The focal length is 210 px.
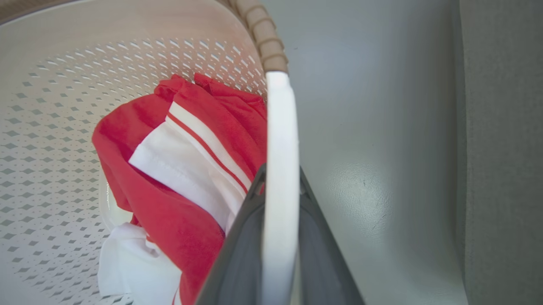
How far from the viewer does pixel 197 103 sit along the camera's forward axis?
177mm

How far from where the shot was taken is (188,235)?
0.147 m

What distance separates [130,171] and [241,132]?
92 mm

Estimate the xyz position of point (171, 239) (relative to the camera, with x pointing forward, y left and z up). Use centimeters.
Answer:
(14.3, 6.9, -6.2)

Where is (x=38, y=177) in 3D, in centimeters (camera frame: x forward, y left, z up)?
(19.4, 22.9, -2.6)

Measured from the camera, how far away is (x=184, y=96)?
0.572 ft

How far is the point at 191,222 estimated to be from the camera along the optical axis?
0.151 metres

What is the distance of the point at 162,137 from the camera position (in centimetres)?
17.2

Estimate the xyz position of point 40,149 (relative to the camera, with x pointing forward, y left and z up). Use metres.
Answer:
(0.192, 0.225, 0.002)

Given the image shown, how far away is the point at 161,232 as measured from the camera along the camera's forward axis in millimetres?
145

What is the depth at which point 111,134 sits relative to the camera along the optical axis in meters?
0.182

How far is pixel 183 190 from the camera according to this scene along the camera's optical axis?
166 millimetres

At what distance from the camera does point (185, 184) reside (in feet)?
0.546

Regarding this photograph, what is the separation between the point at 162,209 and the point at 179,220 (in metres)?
0.015
